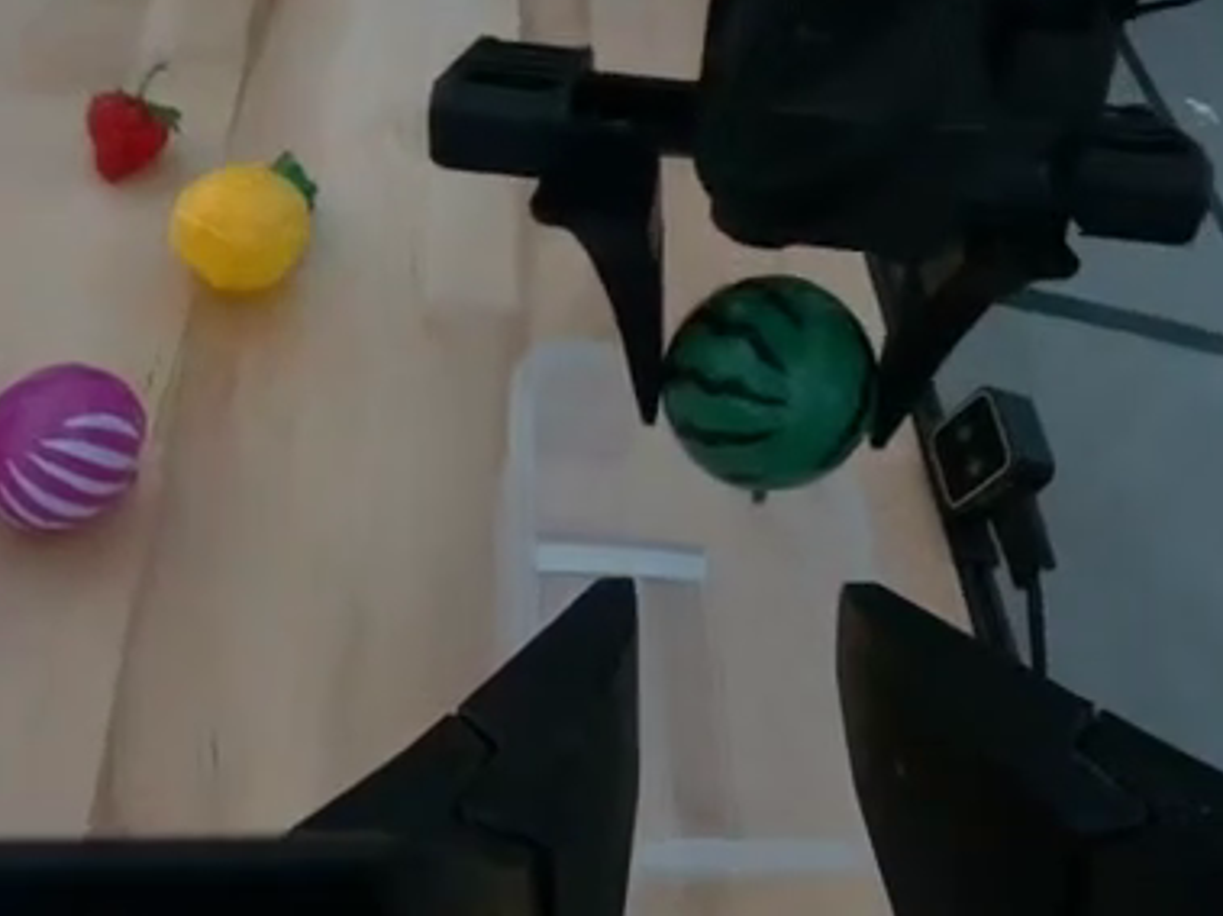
Prompt: Which border of the frame, right or left, lies furthest from the purple striped ball?
Response: right

Prompt: If this photo were rotated 90 degrees counterclockwise, would the purple striped ball end up nearer the top or bottom?
Response: bottom

